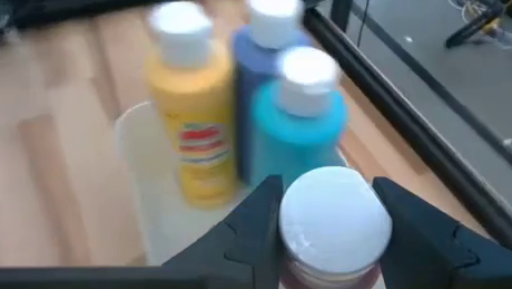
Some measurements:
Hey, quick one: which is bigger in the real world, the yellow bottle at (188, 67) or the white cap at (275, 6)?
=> The yellow bottle
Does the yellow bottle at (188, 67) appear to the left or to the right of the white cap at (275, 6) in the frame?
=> Left
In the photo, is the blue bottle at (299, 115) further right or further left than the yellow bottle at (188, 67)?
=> Right
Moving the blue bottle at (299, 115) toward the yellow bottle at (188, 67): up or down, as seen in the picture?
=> Up
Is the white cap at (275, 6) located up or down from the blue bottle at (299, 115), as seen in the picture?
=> Up
